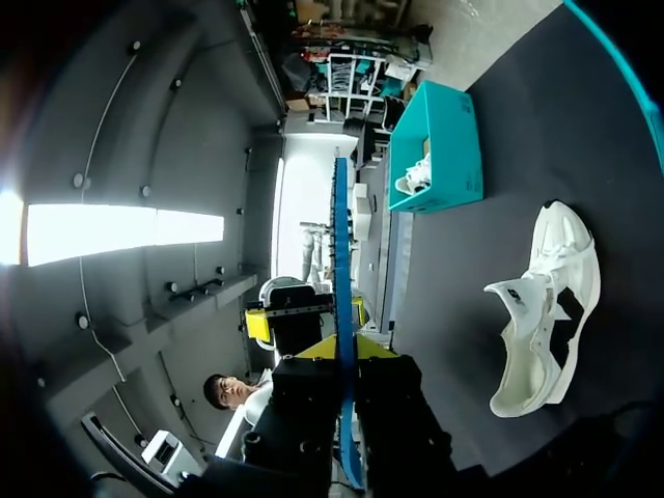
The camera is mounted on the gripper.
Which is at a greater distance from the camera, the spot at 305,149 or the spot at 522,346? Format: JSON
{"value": "spot at 305,149"}

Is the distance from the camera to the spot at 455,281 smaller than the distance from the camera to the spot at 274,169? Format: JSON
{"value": true}

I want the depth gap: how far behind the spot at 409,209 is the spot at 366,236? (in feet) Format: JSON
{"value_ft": 4.9}

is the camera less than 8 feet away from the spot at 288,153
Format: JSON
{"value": false}

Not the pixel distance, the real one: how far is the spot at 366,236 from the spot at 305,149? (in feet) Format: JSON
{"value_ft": 11.5}

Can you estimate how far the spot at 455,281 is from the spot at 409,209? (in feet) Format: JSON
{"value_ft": 0.9}

